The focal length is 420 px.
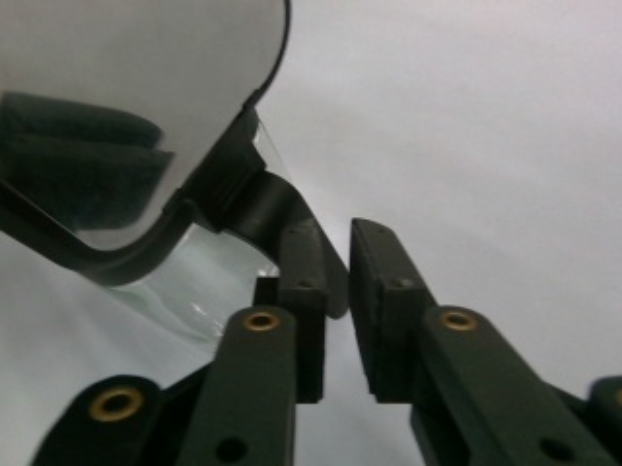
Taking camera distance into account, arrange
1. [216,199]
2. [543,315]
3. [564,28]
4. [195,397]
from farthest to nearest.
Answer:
[564,28], [543,315], [216,199], [195,397]

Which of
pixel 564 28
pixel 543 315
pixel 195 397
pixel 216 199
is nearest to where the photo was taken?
pixel 195 397

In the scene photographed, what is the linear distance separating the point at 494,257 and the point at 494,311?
0.021 meters

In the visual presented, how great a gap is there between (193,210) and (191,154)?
1.6 centimetres

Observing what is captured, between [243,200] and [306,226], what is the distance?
0.018 meters

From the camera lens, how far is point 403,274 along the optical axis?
0.079 meters

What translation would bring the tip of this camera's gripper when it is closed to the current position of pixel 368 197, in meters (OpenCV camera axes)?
(0.019, -0.022, 0.075)

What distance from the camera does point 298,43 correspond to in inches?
10.50

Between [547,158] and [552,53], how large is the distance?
0.065 meters

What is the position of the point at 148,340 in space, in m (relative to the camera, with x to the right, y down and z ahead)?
(-0.070, 0.046, 0.180)

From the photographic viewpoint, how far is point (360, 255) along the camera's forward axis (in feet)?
0.294

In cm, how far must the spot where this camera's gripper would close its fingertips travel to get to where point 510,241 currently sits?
8.2

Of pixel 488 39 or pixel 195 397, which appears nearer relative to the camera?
pixel 195 397

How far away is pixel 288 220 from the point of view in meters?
0.094

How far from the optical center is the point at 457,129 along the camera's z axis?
19.4 centimetres

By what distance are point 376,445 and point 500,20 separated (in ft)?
0.711

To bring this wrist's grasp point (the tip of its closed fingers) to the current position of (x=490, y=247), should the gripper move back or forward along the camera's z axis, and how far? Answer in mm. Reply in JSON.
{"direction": "forward", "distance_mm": 47}

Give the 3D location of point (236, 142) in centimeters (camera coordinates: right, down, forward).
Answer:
(-1.7, -2.0, 9.5)

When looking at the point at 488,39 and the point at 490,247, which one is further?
the point at 488,39

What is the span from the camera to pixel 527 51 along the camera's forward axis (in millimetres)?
207

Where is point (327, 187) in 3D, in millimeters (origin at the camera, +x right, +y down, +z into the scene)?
(8, -21, 197)

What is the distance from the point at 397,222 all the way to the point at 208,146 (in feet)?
0.347

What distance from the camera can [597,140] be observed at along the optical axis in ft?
0.560

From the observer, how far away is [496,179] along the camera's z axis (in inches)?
6.85

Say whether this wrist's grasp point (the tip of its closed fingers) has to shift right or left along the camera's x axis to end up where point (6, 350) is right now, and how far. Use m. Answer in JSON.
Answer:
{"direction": "left", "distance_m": 0.154}

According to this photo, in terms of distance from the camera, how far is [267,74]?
3.66 inches

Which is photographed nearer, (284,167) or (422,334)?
(422,334)
